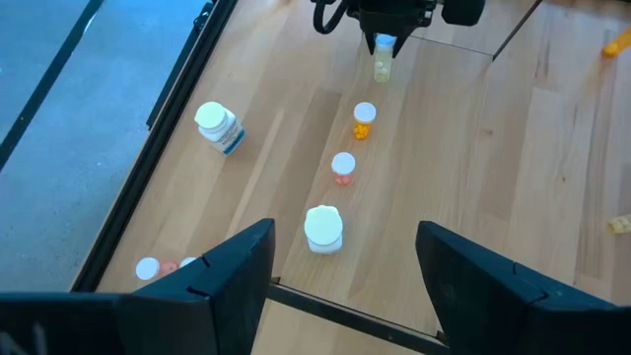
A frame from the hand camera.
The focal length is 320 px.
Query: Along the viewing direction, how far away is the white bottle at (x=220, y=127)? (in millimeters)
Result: 428 mm
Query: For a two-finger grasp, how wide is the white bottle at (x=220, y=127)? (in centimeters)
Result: 4.9 cm
